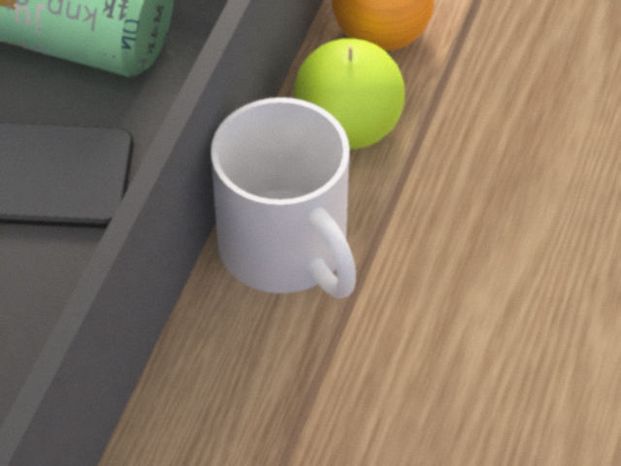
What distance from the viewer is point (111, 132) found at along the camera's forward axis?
3.338ft

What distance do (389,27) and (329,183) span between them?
0.168m

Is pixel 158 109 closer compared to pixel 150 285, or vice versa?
pixel 150 285

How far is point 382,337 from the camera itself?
1.951 metres

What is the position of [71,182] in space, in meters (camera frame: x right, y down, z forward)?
(-0.140, -0.030, 0.995)

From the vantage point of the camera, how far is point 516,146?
6.961 feet

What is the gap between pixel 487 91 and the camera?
7.138ft

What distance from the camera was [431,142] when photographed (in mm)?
2125

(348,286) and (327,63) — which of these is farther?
(327,63)

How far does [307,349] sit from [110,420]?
118 millimetres

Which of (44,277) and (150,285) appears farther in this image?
(44,277)

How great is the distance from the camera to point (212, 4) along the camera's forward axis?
3.584ft

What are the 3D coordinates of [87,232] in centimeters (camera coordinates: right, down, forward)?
(-12.9, 0.0, 98.3)

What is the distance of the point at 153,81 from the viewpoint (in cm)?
105.3

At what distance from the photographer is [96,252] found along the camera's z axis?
829 mm

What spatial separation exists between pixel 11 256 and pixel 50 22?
146 mm

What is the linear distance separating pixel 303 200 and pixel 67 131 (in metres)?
0.191
